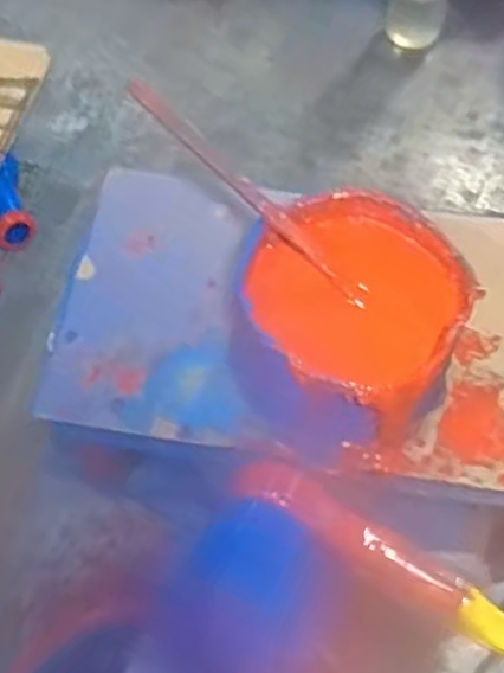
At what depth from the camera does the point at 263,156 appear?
1134mm

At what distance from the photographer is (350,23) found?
125.2 centimetres

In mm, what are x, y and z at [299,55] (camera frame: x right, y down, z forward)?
(68, -395, 1232)

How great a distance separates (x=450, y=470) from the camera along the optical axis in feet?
1.990

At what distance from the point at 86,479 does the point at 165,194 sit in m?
0.282

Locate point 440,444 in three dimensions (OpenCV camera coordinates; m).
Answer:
(0.137, 0.079, 0.615)

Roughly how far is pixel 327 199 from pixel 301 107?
1.890 feet

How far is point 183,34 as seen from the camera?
1254mm

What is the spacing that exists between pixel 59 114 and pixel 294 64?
333 mm

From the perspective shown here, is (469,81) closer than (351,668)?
No

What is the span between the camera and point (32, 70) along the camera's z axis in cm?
103.4

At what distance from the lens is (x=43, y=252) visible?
103.0cm

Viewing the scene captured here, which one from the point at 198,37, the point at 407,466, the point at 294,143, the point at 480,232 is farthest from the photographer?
the point at 198,37

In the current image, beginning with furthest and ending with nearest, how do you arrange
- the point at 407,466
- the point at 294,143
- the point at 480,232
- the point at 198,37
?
the point at 198,37
the point at 294,143
the point at 480,232
the point at 407,466

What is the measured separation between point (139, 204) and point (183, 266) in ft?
0.236

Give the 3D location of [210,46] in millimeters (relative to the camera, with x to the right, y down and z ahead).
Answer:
(-59, -410, 1246)

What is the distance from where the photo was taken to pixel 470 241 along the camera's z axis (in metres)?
0.712

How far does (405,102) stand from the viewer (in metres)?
1.179

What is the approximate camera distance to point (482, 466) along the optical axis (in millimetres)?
607

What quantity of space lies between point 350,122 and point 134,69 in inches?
12.03

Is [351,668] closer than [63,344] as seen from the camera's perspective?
No

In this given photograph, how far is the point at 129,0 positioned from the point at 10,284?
20.52 inches

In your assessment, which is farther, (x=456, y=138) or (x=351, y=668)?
(x=456, y=138)
